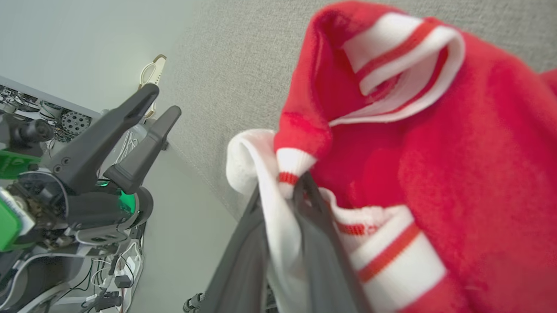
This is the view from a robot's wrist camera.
camera to the spot at (543, 65) distance pls
Answer: approximately 0.105 metres
Between the spot at (488, 7) and the spot at (72, 214), what's the distance?
Answer: approximately 0.244 metres
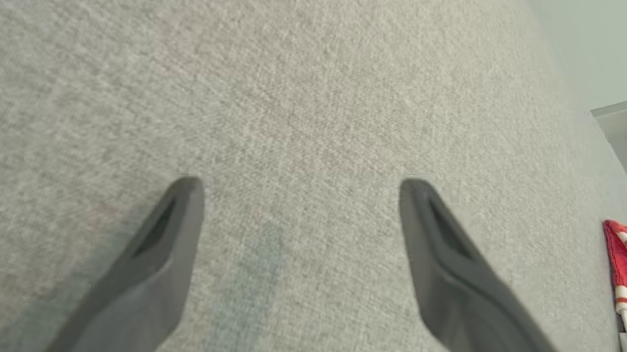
camera to the spot at (406, 124) distance pls
Answer: approximately 0.173 metres
Between the spot at (532, 267) and the spot at (236, 105), what's the distance?
Answer: approximately 0.181 metres
